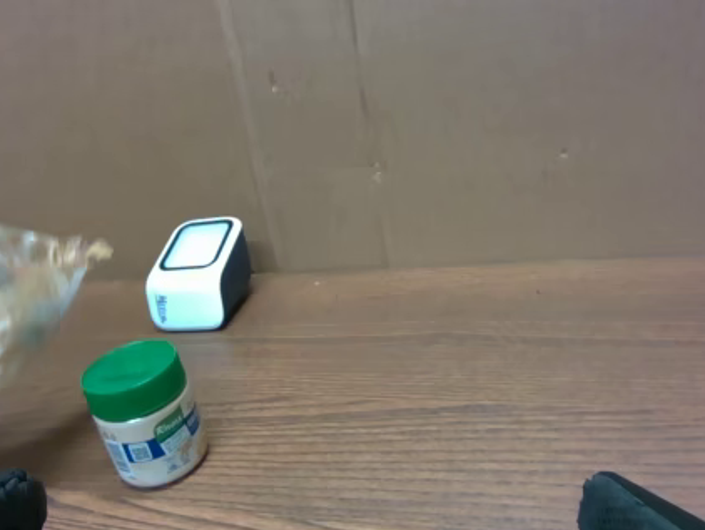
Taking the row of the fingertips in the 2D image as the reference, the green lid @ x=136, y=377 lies above it.
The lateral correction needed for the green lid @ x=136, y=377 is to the left.
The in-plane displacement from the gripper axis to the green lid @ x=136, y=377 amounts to 12.2 cm to the left and 12.0 cm down.
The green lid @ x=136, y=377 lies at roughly 35.0 cm from the camera.
